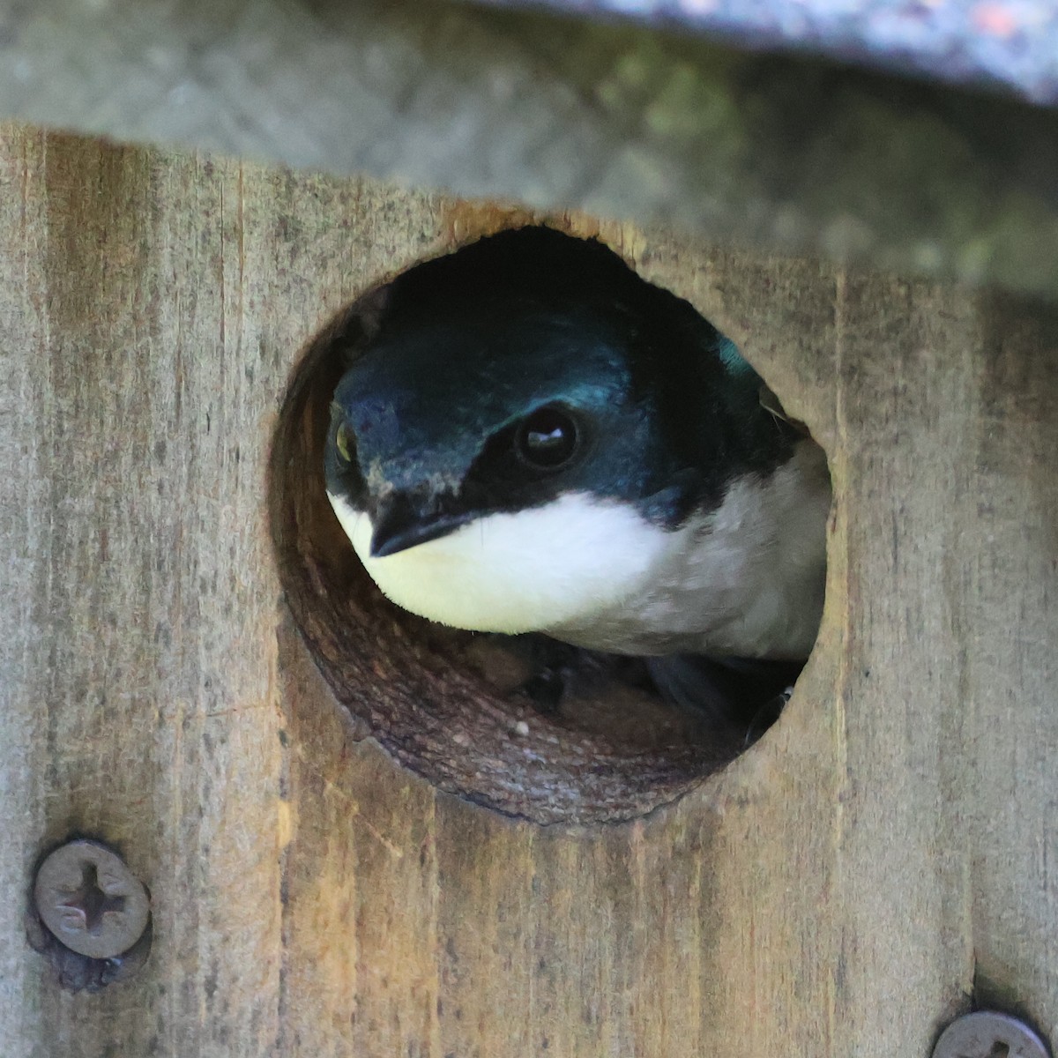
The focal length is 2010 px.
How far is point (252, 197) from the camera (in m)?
0.13
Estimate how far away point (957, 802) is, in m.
0.11
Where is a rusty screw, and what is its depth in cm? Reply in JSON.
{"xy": [91, 899], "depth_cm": 13.4}
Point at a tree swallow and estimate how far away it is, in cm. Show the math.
Position in the image: (575, 460)
Endpoints: (350, 350), (820, 583)
Size in the image = √((820 - 350)² + (583 - 350)²) = 525 px
Physical size ≈ 3.7 cm
Depth = focal length · physical size / size in the image = 2010 · 3.7 / 525 = 14.2 cm
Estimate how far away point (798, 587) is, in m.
0.15
